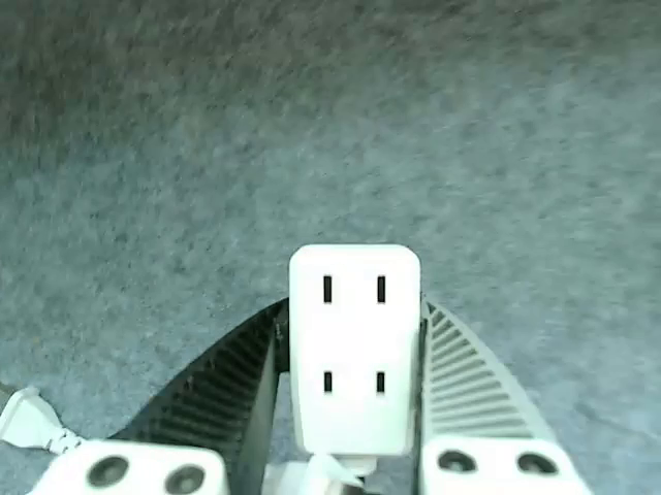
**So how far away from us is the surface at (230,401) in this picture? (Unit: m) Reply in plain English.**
The camera sees the surface at (230,401) at a depth of 0.091 metres.

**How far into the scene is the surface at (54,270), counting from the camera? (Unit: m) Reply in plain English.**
The surface at (54,270) has a depth from the camera of 0.212 metres.

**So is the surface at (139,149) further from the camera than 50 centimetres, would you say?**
No

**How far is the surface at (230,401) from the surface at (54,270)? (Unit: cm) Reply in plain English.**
The real-world distance between the surface at (230,401) and the surface at (54,270) is approximately 16.2 centimetres.

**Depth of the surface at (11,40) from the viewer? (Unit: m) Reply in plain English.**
From the viewpoint of this photo, the surface at (11,40) is 0.223 metres away.

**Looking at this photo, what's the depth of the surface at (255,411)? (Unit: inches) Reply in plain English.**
From the lens, the surface at (255,411) is about 3.6 inches away.

